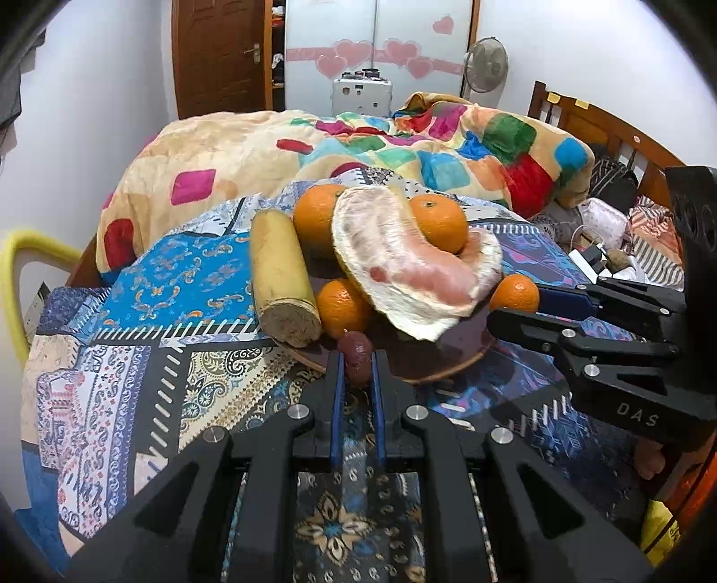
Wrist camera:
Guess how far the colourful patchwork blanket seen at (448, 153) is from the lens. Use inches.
around 22.9 in
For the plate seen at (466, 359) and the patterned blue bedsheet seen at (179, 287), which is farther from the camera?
the patterned blue bedsheet
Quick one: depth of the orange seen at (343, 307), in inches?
around 6.0 in
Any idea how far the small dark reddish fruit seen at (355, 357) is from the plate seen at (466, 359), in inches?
around 2.7 in
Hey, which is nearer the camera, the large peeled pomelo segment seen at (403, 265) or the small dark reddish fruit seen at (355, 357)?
the small dark reddish fruit
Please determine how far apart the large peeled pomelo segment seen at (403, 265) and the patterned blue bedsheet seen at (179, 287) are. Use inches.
around 7.6 in
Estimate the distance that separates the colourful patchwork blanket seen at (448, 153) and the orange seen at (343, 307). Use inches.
around 23.3 in
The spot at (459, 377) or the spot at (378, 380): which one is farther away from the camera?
the spot at (459, 377)
